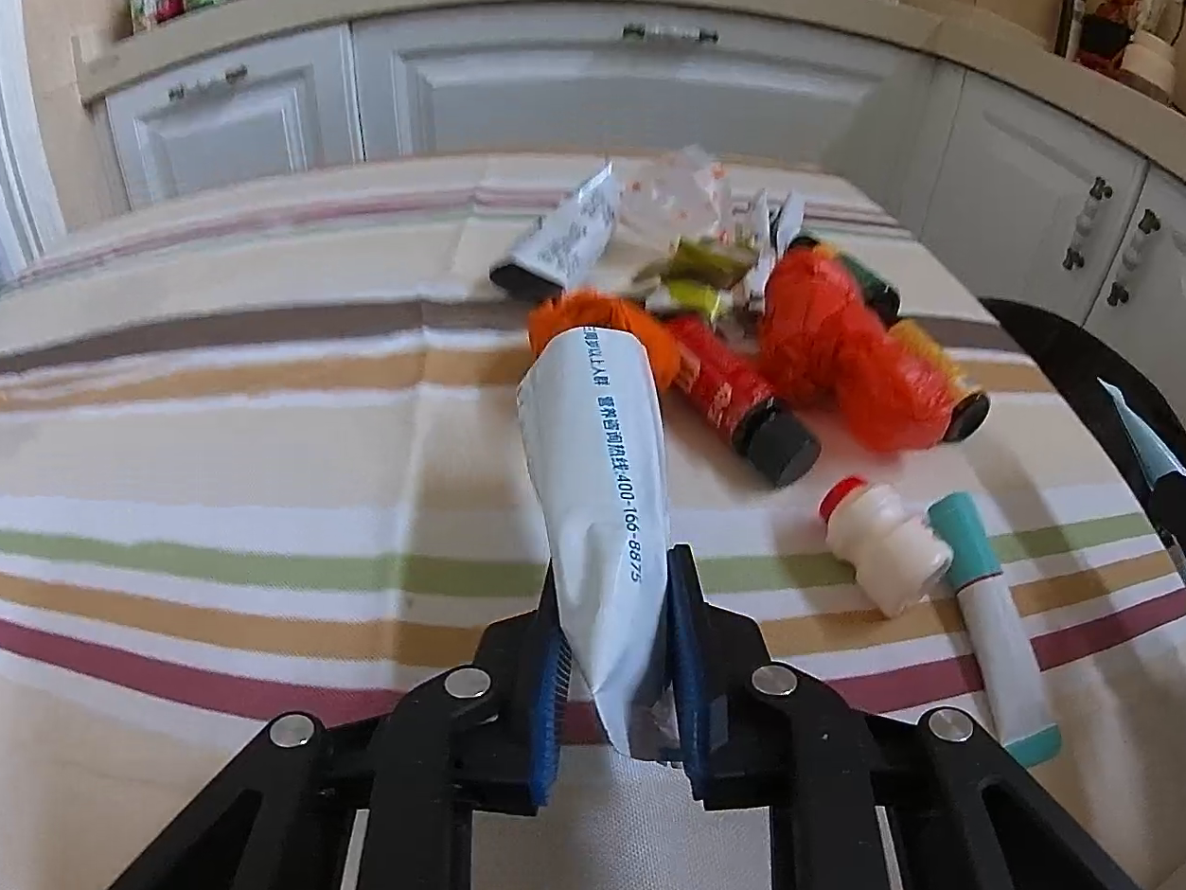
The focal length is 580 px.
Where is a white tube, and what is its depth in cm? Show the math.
Position in the image: (602, 474)
Edges: (548, 551), (670, 530)
Span in the image = sqrt((670 - 548)^2 + (551 - 530)^2) = 124 px
Actual span ≈ 2.3 cm
Depth = focal length * actual span / span in the image = 580 * 2.3 / 124 = 10.8 cm
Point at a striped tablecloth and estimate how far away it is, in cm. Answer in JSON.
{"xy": [138, 503], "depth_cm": 15.4}
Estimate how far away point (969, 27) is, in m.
0.534
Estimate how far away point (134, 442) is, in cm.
17.4
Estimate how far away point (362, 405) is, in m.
0.197
